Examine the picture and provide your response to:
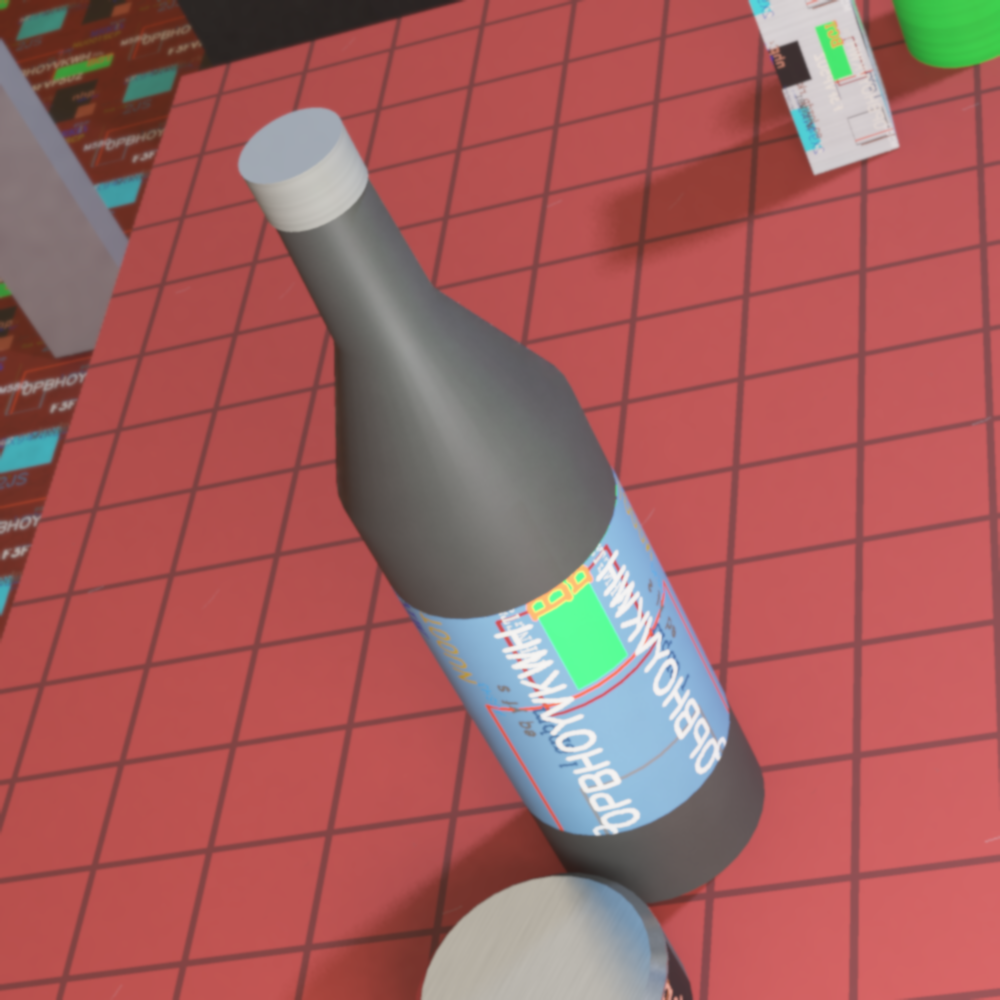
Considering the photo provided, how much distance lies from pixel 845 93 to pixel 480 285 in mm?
180

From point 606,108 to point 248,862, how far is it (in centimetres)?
41.9

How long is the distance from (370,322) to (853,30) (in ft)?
1.311

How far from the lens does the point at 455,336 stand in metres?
0.692

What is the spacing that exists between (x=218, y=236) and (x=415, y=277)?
53.0cm

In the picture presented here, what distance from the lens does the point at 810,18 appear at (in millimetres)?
1000

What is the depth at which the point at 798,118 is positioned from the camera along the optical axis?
103.4 cm

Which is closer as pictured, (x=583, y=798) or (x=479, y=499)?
(x=479, y=499)

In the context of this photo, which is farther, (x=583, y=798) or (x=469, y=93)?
(x=469, y=93)

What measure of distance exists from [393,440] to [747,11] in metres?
0.528

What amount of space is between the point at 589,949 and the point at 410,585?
13.7cm

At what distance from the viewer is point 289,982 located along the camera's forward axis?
2.821 ft

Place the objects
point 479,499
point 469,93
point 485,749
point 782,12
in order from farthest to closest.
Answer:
point 469,93 → point 782,12 → point 485,749 → point 479,499

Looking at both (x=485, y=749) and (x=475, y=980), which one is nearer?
(x=475, y=980)

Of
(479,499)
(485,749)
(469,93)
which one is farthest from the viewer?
(469,93)

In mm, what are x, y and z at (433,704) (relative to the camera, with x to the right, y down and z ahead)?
(-25, 76, 926)

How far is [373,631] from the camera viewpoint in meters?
0.965

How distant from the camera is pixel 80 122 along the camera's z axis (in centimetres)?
306.8

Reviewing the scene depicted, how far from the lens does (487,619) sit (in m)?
0.727

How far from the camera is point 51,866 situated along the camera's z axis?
94.3 cm

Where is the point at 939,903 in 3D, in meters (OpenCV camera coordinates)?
(0.139, 0.127, 0.782)

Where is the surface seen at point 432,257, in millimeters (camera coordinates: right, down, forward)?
(-30, -109, 1118)

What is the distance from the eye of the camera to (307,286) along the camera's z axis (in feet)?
2.221
